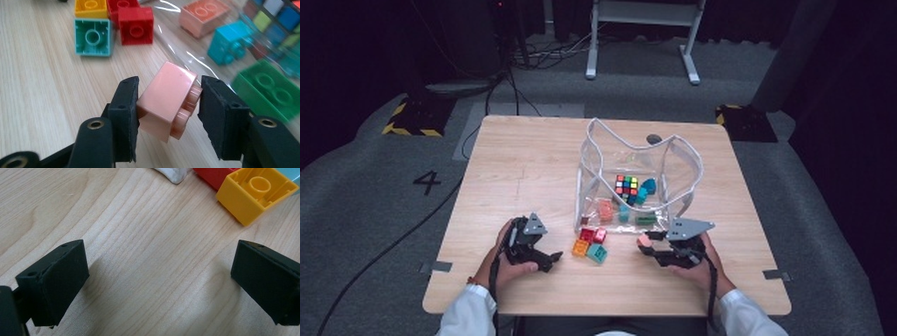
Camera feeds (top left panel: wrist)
Question: What's the minimum gripper opening that fits around the teal brick seen at [93, 37]?
Answer: 3.2 centimeters

Question: what is distance of the blue brick seen at [232, 39] to the camera
Answer: 15.8 centimeters

Question: Would you say the wooden table seen at [22, 81] or the salmon brick seen at [205, 14] is farther from the camera?
Answer: The salmon brick

